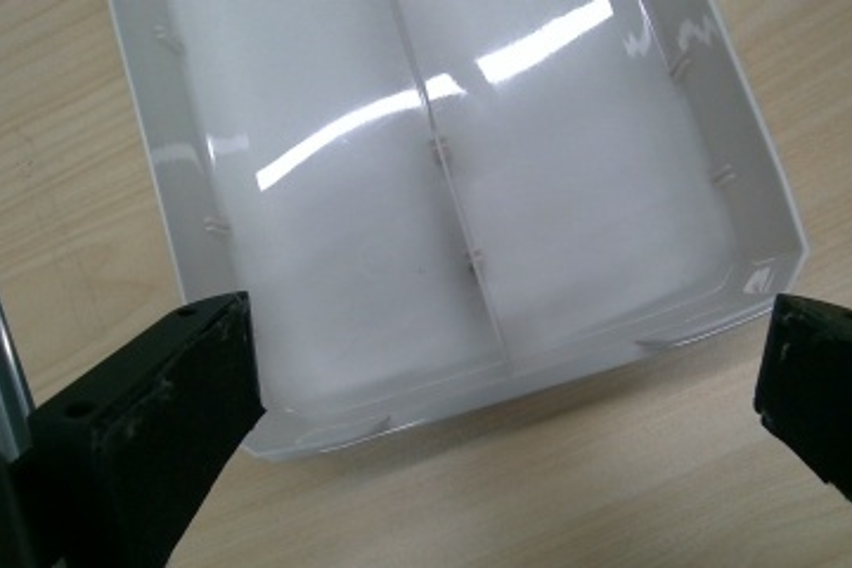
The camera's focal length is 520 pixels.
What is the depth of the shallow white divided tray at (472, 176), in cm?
17.4
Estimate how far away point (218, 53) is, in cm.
18.7
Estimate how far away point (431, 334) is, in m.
0.171
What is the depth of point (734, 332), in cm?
16.0
